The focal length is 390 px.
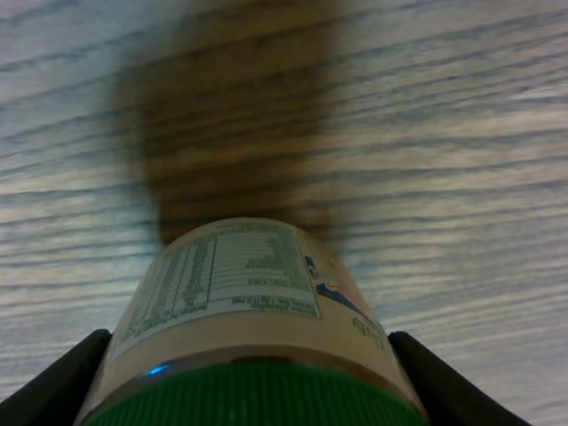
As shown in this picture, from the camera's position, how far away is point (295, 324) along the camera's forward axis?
71mm

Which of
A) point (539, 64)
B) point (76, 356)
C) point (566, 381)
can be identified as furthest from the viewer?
point (566, 381)

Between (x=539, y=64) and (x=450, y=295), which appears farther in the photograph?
(x=450, y=295)

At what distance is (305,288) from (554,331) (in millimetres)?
142

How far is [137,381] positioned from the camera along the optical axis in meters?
0.062

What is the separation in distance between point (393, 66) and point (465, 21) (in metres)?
0.019

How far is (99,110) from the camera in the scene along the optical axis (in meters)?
0.098

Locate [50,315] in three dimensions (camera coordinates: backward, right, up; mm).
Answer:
(-136, -86, -38)

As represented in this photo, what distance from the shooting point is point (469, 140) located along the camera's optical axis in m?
0.114

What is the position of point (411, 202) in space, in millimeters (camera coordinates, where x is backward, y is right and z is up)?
(-124, 40, 3)

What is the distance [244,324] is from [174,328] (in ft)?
0.044

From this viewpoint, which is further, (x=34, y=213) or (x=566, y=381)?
(x=566, y=381)

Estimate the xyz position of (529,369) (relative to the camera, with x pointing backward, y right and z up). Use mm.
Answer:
(-182, 112, -72)

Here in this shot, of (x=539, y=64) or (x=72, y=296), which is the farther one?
(x=72, y=296)

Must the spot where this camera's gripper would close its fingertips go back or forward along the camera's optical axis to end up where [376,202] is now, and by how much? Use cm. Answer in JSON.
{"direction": "forward", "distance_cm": 2.8}

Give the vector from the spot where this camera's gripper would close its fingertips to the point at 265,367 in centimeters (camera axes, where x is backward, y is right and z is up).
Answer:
(3.3, 0.3, 1.0)

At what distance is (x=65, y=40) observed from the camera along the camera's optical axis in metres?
0.088

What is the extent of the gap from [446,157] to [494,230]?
3.6 centimetres

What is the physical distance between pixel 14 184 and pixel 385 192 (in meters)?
0.111

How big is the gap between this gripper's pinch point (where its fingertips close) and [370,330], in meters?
0.030

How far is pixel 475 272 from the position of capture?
144 millimetres

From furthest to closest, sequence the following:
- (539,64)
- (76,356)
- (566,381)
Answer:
1. (566,381)
2. (539,64)
3. (76,356)

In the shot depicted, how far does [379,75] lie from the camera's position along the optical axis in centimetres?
10.1

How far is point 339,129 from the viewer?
0.108 metres

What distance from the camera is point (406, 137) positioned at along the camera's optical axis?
11.1 centimetres

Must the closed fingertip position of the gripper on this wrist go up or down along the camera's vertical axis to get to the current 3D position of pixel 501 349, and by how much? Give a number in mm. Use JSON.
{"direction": "down", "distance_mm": 25}
